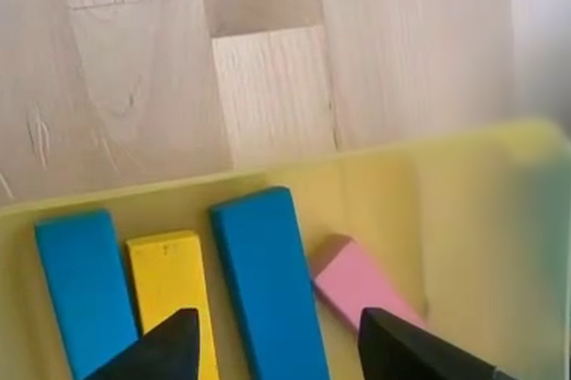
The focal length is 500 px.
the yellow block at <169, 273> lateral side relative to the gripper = left
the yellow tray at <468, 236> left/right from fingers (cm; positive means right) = 10
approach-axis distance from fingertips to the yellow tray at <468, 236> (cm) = 12
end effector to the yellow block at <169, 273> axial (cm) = 6
